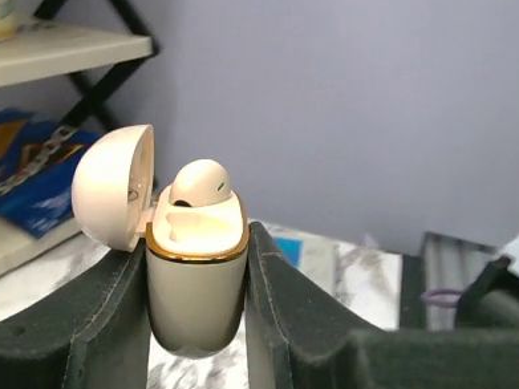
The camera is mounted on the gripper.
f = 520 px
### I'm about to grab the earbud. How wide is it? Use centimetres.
1.4

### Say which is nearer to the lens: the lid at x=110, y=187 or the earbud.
lid

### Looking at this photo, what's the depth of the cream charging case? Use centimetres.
11.4

